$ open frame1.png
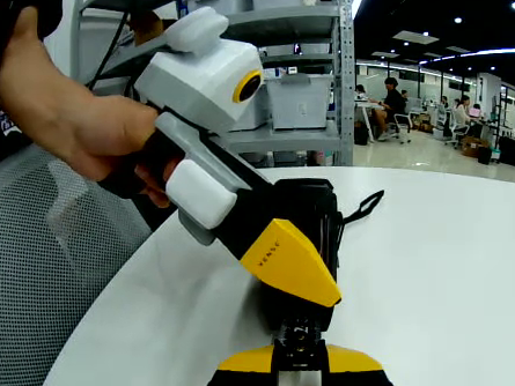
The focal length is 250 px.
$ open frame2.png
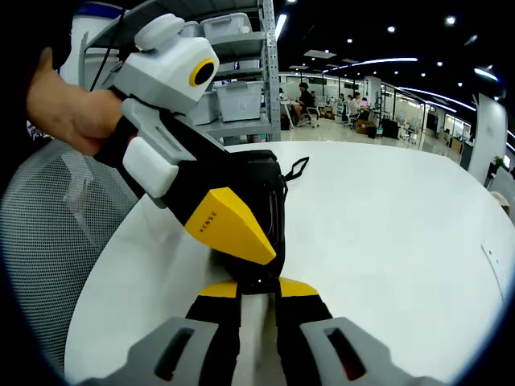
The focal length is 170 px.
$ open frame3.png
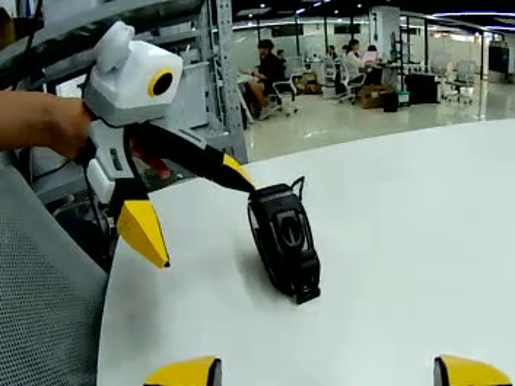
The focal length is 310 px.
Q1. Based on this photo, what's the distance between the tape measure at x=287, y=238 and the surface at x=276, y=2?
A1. The real-world distance between the tape measure at x=287, y=238 and the surface at x=276, y=2 is approximately 6.780 m.

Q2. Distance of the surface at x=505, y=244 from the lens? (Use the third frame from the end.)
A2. The camera sees the surface at x=505, y=244 at a depth of 0.175 m.

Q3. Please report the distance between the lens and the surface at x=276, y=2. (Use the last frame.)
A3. The depth of the surface at x=276, y=2 is 5.668 m.

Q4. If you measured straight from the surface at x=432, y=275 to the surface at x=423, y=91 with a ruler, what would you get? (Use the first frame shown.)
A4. Measured in 3D, the distance from the surface at x=432, y=275 to the surface at x=423, y=91 is 6.509 m.

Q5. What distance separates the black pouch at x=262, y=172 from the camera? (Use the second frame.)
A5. Measured from the camera, the black pouch at x=262, y=172 is 0.107 m away.

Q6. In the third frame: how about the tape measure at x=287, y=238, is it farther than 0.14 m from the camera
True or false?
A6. True

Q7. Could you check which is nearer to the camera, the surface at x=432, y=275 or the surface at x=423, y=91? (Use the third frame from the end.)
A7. Weighing the surface at x=432, y=275 against the surface at x=423, y=91 for camera distance, the nearer is the surface at x=432, y=275.

